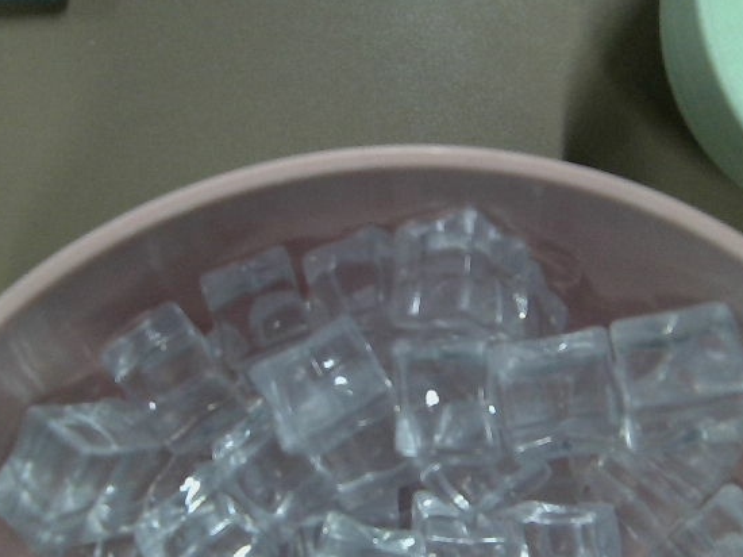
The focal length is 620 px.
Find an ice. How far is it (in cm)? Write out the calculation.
Pixel: (74, 479)
Edge pixels: (18, 440), (141, 509)
Apparent size = sqrt((141 - 18)**2 + (509 - 440)**2) = 141 px
Real size ~ 3.2 cm
Distance from the camera = focal length * real size / apparent size = 620 * 3.2 / 141 = 14.1 cm
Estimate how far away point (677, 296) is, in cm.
12.3
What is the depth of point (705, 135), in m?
0.164
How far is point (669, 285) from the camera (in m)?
0.122
